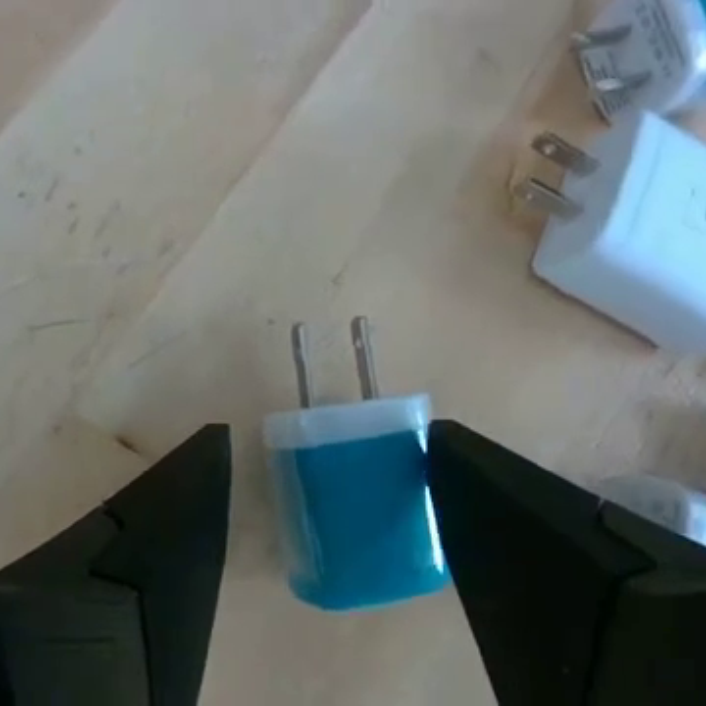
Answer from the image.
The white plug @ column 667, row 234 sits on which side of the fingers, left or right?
right

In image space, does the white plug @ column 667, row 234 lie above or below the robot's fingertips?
above

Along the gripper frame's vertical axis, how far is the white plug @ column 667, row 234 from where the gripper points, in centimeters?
up by 3 cm

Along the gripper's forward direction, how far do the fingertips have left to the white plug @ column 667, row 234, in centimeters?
about 4 cm

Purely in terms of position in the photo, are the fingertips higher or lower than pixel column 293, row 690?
higher

